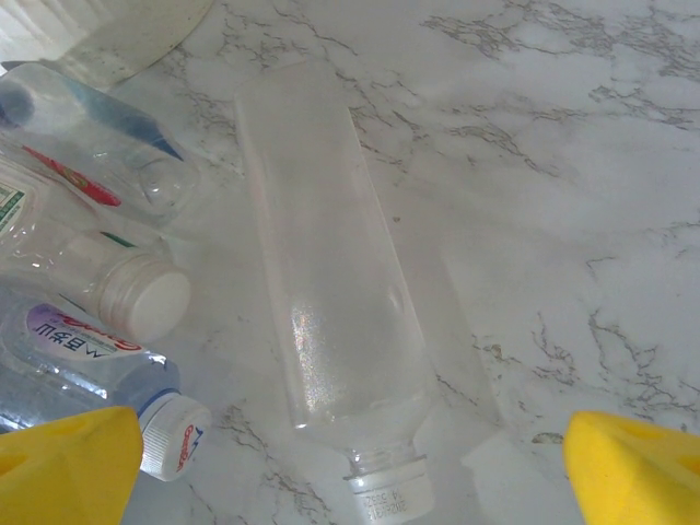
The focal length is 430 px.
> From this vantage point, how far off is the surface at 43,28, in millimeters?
256 mm
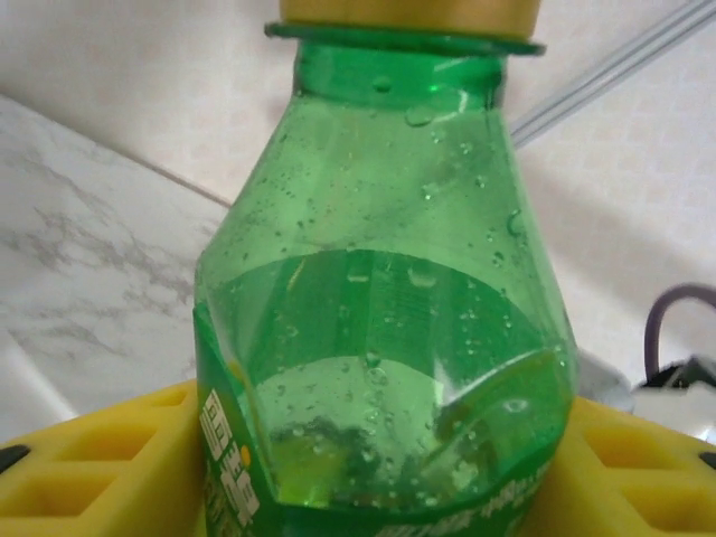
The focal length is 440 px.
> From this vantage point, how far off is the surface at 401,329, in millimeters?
64 mm
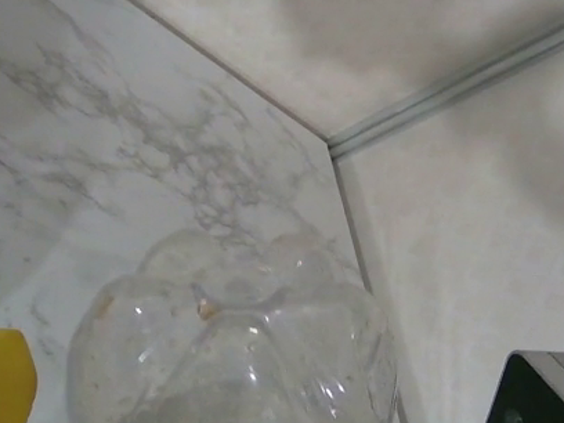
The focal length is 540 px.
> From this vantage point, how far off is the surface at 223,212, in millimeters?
554 mm
